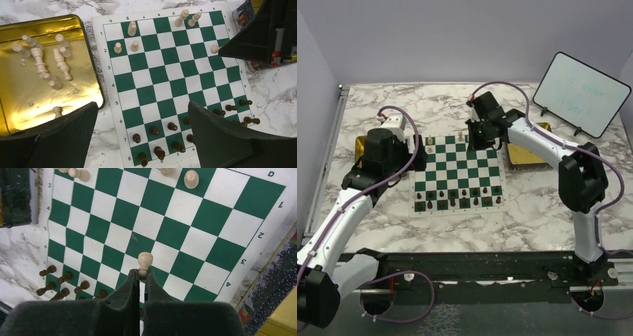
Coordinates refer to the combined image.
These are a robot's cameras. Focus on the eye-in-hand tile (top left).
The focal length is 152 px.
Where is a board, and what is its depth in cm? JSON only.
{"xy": [164, 80], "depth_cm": 33.0}
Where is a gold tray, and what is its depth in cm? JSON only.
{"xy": [21, 105], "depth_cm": 26.8}
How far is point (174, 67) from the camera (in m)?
0.338
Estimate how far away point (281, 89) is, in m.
0.394
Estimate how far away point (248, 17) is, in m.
0.351
